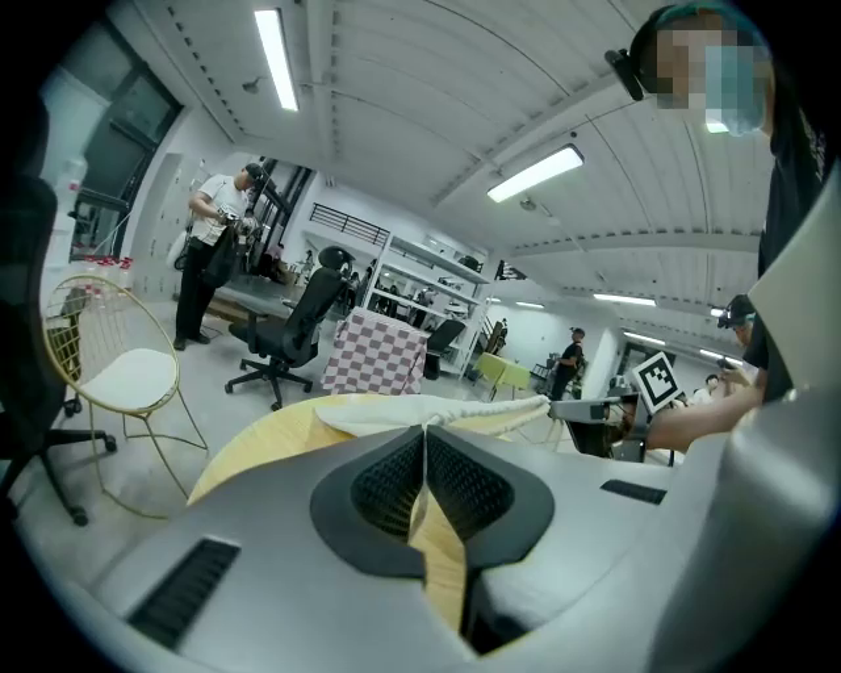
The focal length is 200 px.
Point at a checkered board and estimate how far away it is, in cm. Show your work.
Pixel: (377, 354)
Edge pixels: (334, 349), (424, 362)
Apparent size = √((424 − 334)² + (362 − 349)²) = 91 px
Actual size ≈ 68.3 cm
Distance = focal length × actual size / apparent size = 200 × 68.3 / 91 = 150.1 cm
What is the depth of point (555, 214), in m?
2.271
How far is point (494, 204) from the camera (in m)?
2.685
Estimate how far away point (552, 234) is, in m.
2.783
